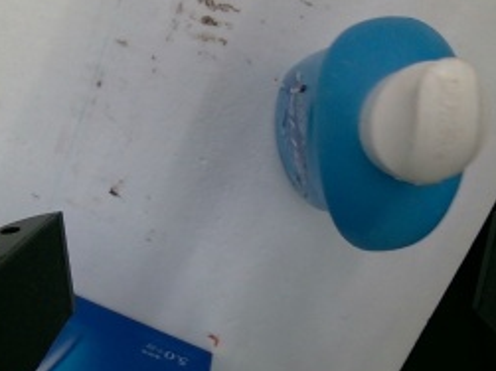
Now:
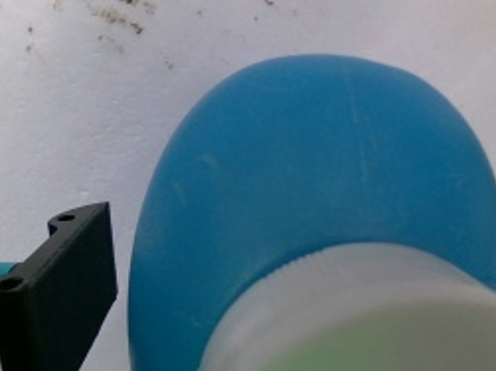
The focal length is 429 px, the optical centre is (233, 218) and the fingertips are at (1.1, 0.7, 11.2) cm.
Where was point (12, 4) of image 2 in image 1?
[140, 44]
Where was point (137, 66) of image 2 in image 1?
[227, 66]
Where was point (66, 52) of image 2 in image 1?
[178, 67]
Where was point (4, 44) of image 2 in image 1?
[138, 71]
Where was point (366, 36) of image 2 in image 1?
[381, 10]
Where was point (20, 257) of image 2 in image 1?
[166, 217]
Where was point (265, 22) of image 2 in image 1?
[308, 18]
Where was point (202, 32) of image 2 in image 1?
[267, 34]
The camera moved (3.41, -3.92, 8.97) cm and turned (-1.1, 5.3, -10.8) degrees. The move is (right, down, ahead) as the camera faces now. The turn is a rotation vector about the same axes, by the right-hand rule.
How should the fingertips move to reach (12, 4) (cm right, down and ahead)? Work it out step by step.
Same point in image 1: (140, 44)
Lens distortion: small
With the camera's turn undone = (140, 44) rotated by (1.1, -5.3, 10.8) degrees = (133, 12)
Disparity in x = 133 - 12 = 121 px
Pixels from centre = 133 - 233 = -100 px
Depth = (focal length * move right - pixels from centre * move ahead) / disparity = (429 * 3.41 - (-100) * 8.97) / 121 = (1462.89 - (-897)) / 121 = 2359.89 / 121 = 19.5 cm
Right of the camera = (x - centre x) * depth / focal length = (12 - 233) * 19.5 / 429 = -10.0 cm
Down from the camera = (y - centre y) * depth / focal length = (4 - 218) * 19.5 / 429 = -9.7 cm
From the fingertips = (right, down, depth) - fingertips = (-10.0, -9.7, 19.5) - (1.1, 0.7, 11.2) = (-11.1, -10.4, 8.3) cm
Between the fingers? no
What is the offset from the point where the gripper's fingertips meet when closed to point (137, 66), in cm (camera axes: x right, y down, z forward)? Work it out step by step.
Same point in image 1: (227, 66)
Lens distortion: small
With the camera's turn undone = (227, 66) rotated by (1.1, -5.3, 10.8) degrees = (217, 54)
Disparity in x = 217 - 137 = 80 px
Pixels from centre = 217 - 233 = -16 px
Depth = (focal length * move right - pixels from centre * move ahead) / disparity = (429 * 3.41 - (-16) * 8.97) / 80 = (1462.89 - (-143.52)) / 80 = 1606.41 / 80 = 20.1 cm
Right of the camera = (x - centre x) * depth / focal length = (137 - 233) * 20.1 / 429 = -4.5 cm
Down from the camera = (y - centre y) * depth / focal length = (66 - 218) * 20.1 / 429 = -7.1 cm
From the fingertips = (right, down, depth) - fingertips = (-4.5, -7.1, 20.1) - (1.1, 0.7, 11.2) = (-5.6, -7.8, 8.9) cm
Between the fingers? no
